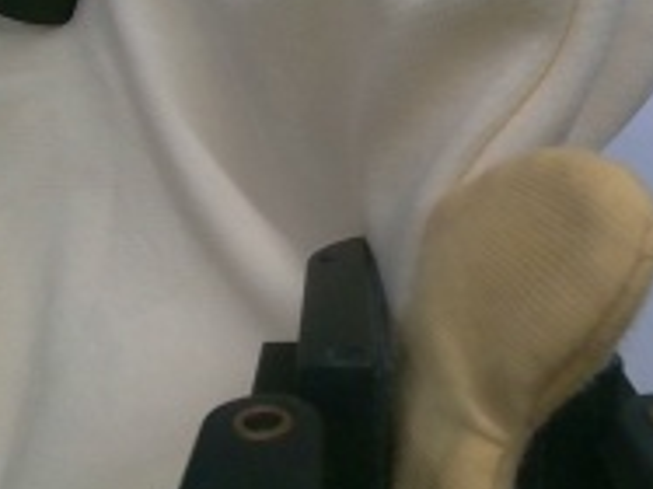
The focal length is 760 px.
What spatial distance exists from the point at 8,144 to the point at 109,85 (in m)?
0.034

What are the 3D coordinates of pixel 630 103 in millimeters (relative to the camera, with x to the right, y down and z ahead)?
(37, -17, 90)

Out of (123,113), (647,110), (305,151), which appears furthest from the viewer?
(647,110)

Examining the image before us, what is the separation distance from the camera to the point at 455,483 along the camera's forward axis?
2.86 inches

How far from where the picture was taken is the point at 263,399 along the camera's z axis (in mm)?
74

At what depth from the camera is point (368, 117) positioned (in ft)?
0.298

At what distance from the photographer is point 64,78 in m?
0.140

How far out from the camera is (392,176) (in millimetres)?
90

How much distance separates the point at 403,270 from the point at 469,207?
0.013 m

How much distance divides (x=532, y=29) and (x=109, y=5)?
0.076 m

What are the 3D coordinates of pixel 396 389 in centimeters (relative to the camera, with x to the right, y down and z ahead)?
(0.8, 1.6, 8.3)

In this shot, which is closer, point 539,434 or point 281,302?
point 539,434

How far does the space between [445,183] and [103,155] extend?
0.078 metres

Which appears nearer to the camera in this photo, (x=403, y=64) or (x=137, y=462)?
(x=403, y=64)

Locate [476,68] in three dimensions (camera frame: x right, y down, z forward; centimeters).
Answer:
(1.7, -2.0, 8.4)

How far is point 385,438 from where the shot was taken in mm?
78

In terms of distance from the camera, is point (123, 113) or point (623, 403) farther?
point (123, 113)

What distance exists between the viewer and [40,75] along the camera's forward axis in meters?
0.143

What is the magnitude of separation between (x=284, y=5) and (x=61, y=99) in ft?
0.202

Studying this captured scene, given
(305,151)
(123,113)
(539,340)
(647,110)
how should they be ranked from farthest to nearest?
(647,110), (123,113), (305,151), (539,340)

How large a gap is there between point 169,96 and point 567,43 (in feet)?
0.219

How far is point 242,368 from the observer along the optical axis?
0.126m

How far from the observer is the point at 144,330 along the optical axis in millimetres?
134
